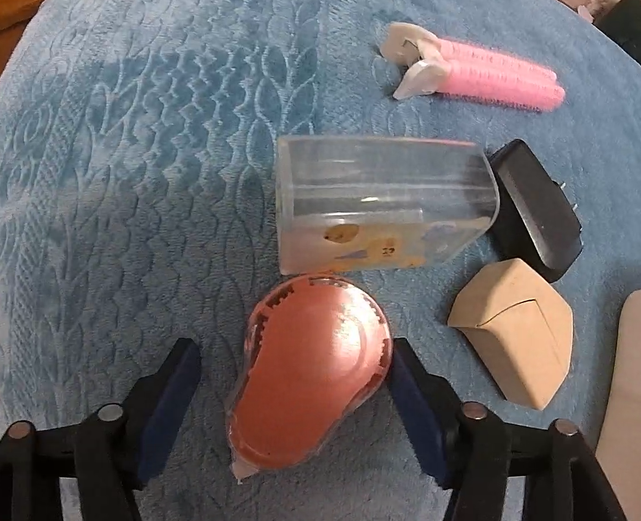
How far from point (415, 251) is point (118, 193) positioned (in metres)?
0.112

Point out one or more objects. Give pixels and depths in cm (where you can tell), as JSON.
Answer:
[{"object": "black charger", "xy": [535, 214], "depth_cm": 11.9}, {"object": "blue blanket", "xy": [156, 136], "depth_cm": 11.9}, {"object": "beige block", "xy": [516, 329], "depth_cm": 10.8}, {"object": "clear plastic box", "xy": [381, 202]}]

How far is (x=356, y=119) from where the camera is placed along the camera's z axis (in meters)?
0.133

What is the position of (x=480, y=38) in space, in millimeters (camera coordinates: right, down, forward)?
(100, -131, 155)

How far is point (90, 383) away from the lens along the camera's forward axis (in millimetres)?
103

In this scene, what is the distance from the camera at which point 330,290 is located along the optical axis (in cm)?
10.8

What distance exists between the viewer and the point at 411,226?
3.42 inches

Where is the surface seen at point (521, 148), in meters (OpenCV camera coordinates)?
(0.088, -0.047, 0.122)

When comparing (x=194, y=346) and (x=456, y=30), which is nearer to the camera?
(x=194, y=346)

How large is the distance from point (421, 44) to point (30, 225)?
0.618 feet

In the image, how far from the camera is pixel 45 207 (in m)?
0.107

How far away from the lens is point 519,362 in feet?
0.354

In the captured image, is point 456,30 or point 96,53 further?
point 456,30

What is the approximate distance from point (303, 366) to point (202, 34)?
5.95 inches

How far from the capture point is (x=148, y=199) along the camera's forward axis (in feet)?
0.380

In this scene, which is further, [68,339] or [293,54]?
[293,54]

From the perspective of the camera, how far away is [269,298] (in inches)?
4.26

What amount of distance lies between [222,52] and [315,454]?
0.175 m
